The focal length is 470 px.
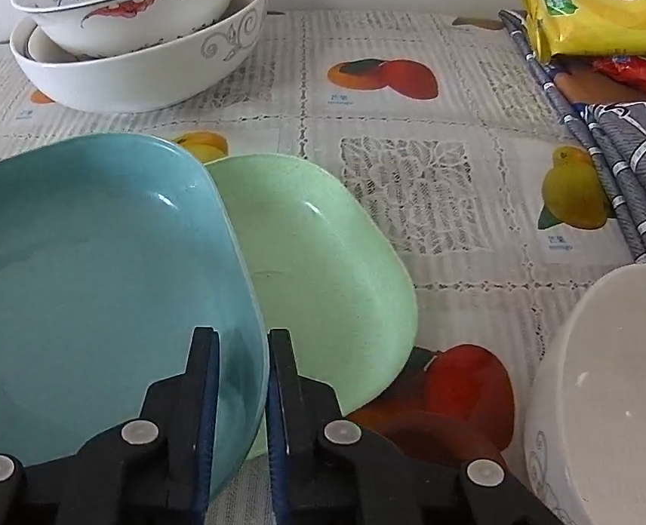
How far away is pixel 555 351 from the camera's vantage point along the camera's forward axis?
0.488 feet

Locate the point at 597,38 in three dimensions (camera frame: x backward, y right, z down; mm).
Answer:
(-296, 231, -170)

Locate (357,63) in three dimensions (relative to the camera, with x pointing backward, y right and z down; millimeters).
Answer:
(-340, 31, -153)

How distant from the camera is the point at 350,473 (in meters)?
0.07

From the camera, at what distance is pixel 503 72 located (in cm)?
34.5

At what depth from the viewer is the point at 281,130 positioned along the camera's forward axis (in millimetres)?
283

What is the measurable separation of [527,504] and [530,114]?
31.7cm

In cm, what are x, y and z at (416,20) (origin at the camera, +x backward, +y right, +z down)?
(-38.9, 9.6, -22.1)

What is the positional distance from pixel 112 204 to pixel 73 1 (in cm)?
26.6

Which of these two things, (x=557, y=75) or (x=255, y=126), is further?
(x=557, y=75)

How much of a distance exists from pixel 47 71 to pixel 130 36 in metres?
0.06

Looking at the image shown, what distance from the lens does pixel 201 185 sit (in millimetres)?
145

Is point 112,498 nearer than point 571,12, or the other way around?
point 112,498

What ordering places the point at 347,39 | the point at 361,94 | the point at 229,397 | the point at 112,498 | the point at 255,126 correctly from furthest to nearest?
the point at 347,39, the point at 361,94, the point at 255,126, the point at 229,397, the point at 112,498

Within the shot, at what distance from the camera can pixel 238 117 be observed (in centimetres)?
29.2

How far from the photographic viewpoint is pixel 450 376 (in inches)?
8.00

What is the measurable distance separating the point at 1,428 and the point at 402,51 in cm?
37.1

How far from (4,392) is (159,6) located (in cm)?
22.3

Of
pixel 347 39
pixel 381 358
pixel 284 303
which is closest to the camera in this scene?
pixel 381 358

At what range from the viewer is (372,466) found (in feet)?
0.24

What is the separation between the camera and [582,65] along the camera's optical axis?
34.1 centimetres

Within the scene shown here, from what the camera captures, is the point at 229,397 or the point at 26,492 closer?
the point at 26,492

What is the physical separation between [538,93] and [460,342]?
233 mm
